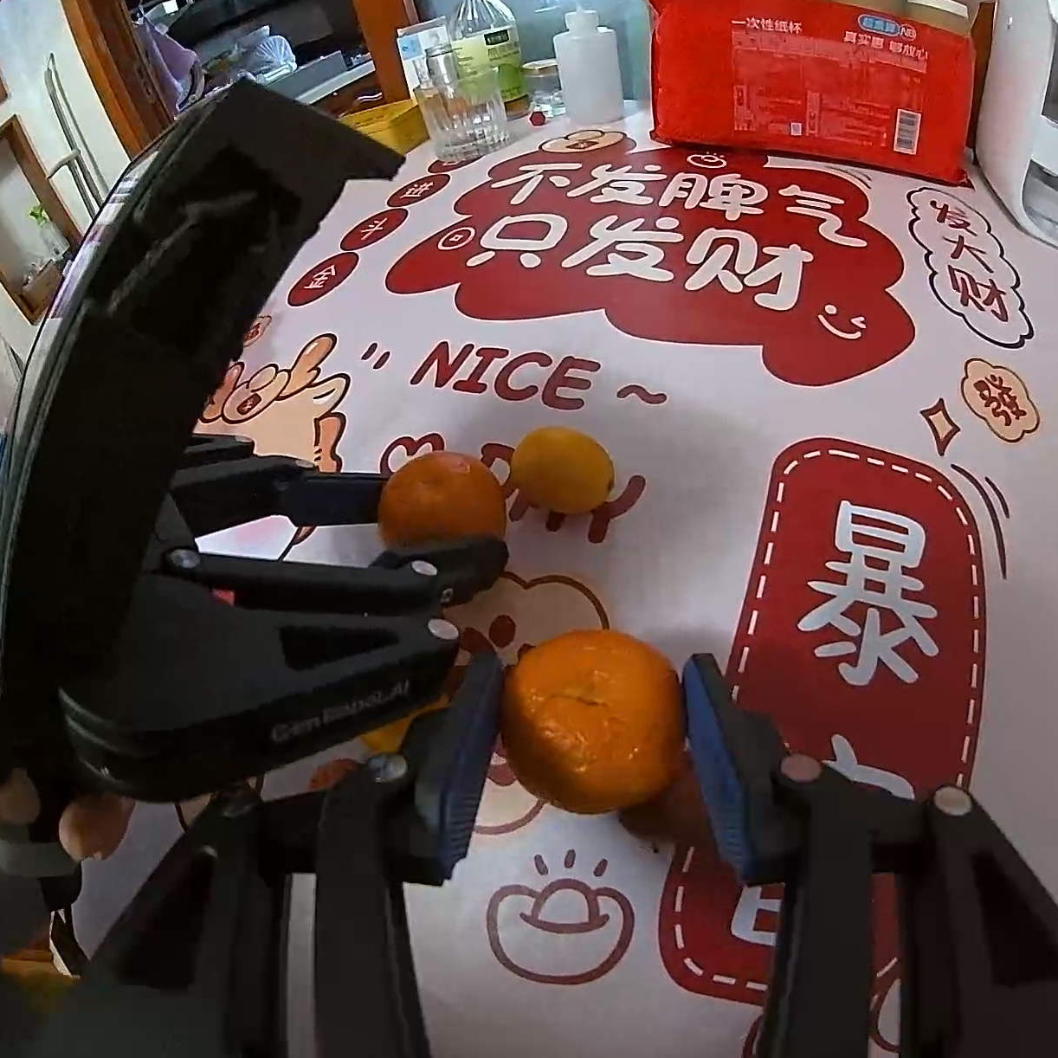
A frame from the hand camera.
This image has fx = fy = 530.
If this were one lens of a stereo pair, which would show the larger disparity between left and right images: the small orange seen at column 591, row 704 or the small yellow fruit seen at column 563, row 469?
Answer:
the small orange
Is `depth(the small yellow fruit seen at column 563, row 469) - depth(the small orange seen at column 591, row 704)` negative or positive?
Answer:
positive
